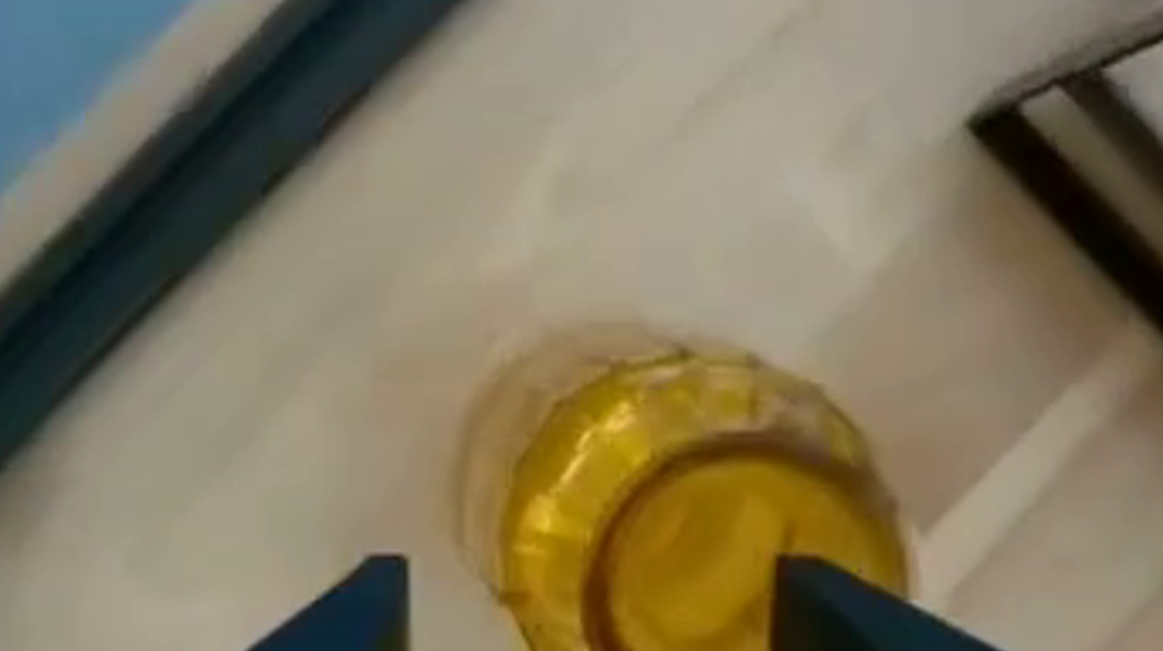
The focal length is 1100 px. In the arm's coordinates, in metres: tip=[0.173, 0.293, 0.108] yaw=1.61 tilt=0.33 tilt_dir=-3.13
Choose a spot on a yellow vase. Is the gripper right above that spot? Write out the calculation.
Yellow vase: pixel (662, 459)
Going straight down, the gripper lands at: (581, 586)
Gap right in the picture ≈ 0.009 m
Gap up in the picture ≈ 0.014 m
Picture right, in the arm's axes = (cos(yaw), sin(yaw)) = (cos(1.61), sin(1.61)) = (-0.039, 0.999)
Picture up, in the arm's axes = (-sin(yaw), cos(yaw)) = (-0.999, -0.039)
Move = gap right · picture right + gap up · picture up = 0.009 · (-0.039, 0.999) + 0.014 · (-0.999, -0.039) = (-0.014, 0.008) m
New position = tip + move = (0.173, 0.293) + (-0.014, 0.008) = (0.159, 0.301) m
Distance to move = √((-0.014)² + 0.008²) = 0.016 m
Lined up (within 0.02 m)? 0.016 < 0.02, so yes
